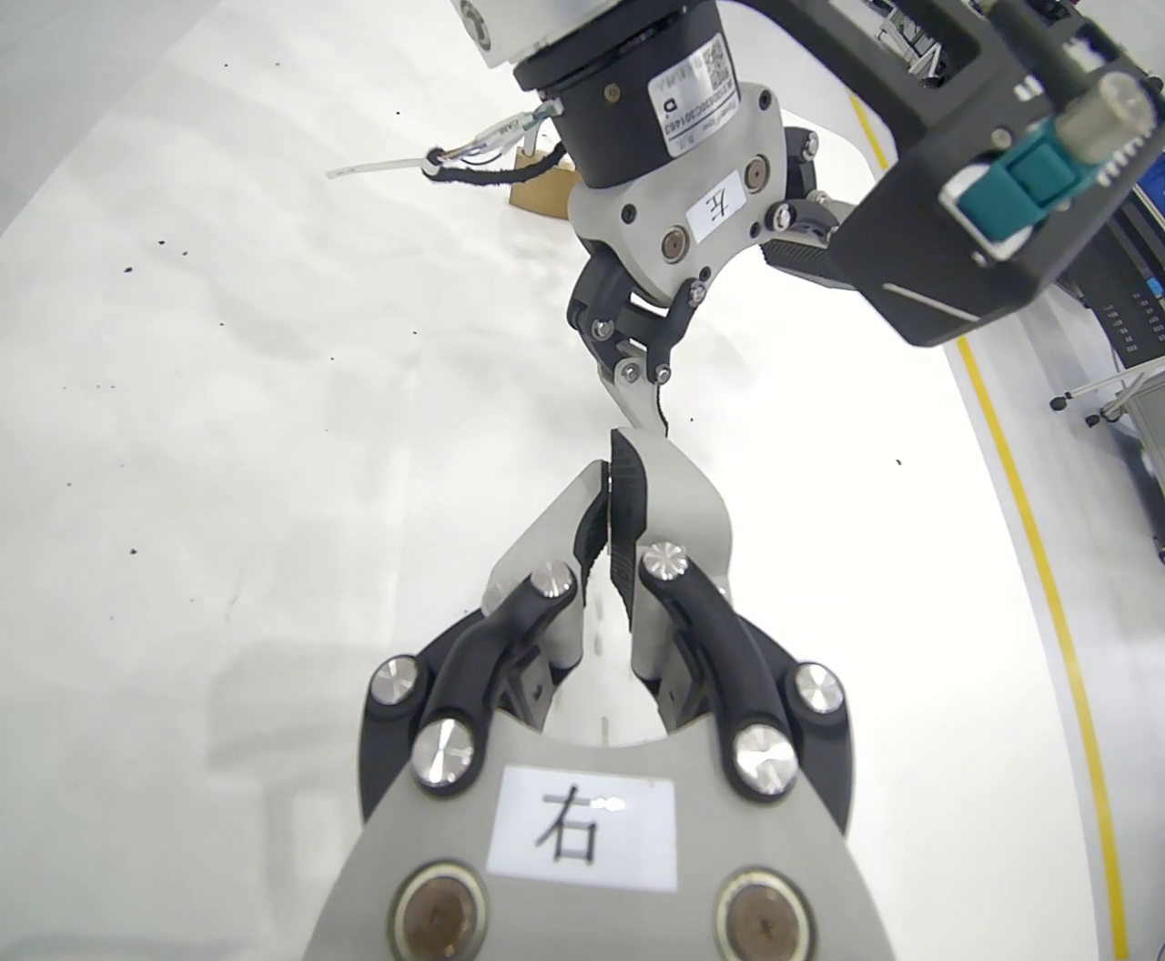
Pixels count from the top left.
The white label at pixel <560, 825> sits 5 cm from the camera.
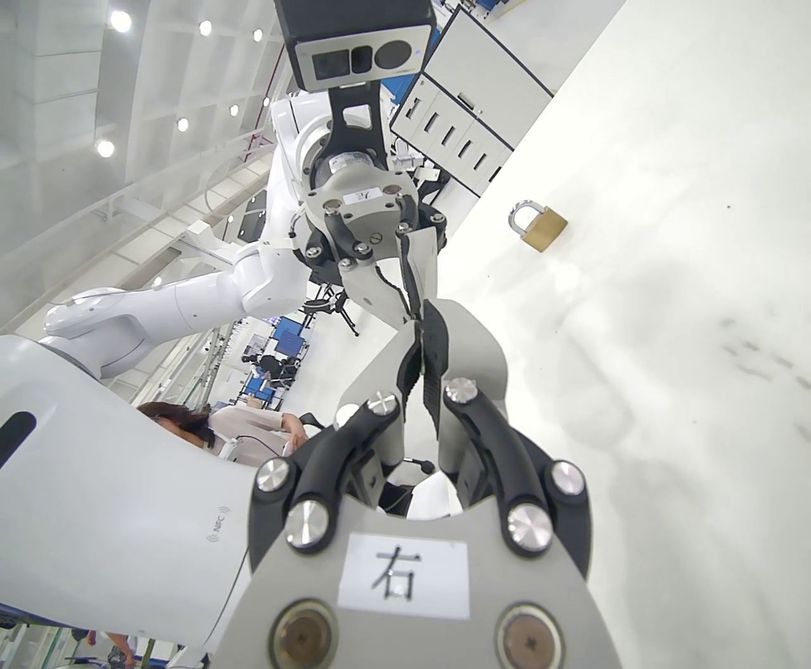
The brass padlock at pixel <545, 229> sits 34 cm from the camera.
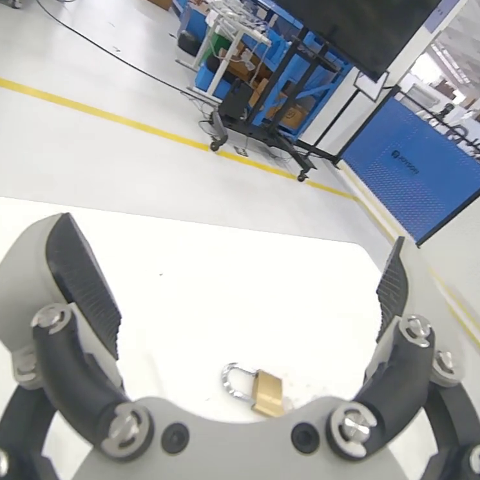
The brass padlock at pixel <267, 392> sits 34 cm from the camera.
